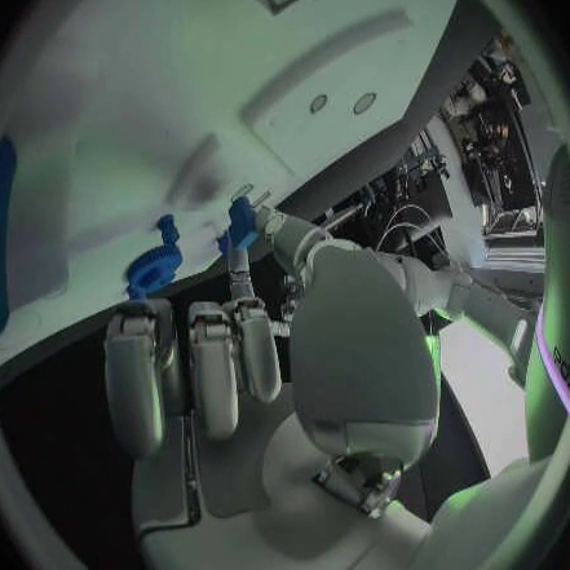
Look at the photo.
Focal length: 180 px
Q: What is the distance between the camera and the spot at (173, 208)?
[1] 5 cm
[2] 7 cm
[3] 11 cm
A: 3
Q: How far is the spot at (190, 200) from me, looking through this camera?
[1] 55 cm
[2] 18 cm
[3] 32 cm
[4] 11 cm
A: 4
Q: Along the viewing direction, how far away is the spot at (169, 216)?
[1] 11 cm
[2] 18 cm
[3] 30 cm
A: 1
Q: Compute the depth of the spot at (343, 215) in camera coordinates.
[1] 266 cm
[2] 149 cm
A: 2
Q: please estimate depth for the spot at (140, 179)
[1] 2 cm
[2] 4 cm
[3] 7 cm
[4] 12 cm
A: 3
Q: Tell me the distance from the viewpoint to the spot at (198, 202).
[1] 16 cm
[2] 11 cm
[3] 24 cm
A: 2
